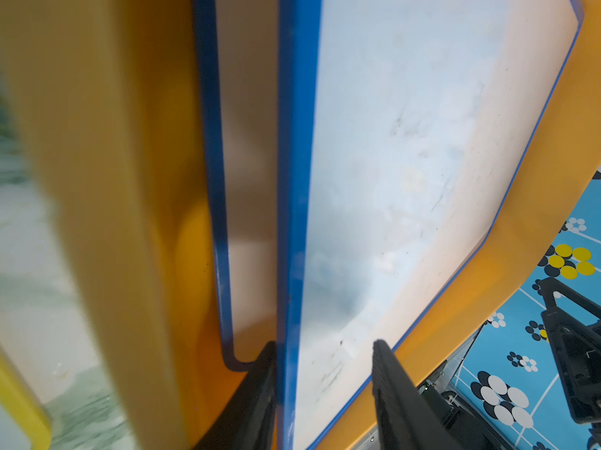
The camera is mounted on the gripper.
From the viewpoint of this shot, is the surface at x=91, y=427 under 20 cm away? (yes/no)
Yes.
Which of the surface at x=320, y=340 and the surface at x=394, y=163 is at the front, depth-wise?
The surface at x=394, y=163.
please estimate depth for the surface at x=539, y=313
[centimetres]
Roughly 57.7 cm.
